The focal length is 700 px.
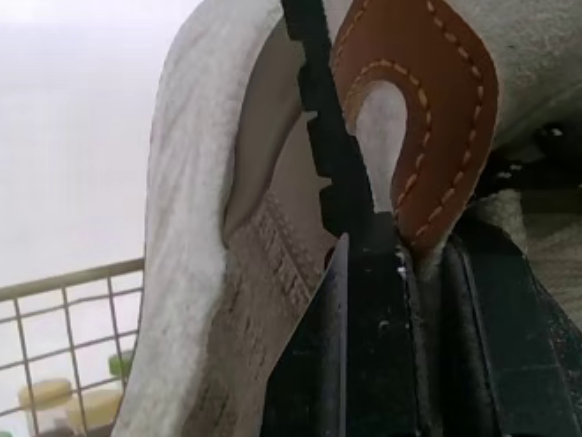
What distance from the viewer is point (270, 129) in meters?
0.154

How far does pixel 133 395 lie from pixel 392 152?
0.131m

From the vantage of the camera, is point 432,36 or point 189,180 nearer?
point 432,36

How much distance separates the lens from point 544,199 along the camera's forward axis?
9.2 centimetres

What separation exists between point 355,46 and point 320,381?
0.048 metres

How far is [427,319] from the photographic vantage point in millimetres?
79

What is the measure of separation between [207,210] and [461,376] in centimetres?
11.1

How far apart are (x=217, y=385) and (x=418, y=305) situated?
0.096 metres

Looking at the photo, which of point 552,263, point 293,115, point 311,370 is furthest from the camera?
point 293,115

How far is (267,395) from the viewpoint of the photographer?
6.9 centimetres

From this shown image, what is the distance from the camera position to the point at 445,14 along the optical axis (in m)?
0.082

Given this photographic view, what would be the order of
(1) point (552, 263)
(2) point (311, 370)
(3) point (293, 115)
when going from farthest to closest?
(3) point (293, 115), (1) point (552, 263), (2) point (311, 370)

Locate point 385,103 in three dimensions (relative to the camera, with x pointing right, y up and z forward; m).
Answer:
(0.012, 0.015, 0.088)

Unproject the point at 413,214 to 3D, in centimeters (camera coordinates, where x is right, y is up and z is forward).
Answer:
(1.5, 0.1, 8.4)

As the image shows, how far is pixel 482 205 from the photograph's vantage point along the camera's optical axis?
8.7cm

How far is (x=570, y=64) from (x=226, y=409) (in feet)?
0.356

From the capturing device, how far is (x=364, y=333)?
0.226 ft

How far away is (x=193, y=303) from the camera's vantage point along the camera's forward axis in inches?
6.68

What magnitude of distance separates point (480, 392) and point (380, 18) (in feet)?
0.165

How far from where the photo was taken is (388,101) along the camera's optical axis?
0.286 ft

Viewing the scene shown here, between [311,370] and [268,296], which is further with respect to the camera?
[268,296]

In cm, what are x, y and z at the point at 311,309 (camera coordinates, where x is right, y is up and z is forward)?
(0.2, -1.0, 7.5)

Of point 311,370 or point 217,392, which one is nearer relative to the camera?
point 311,370
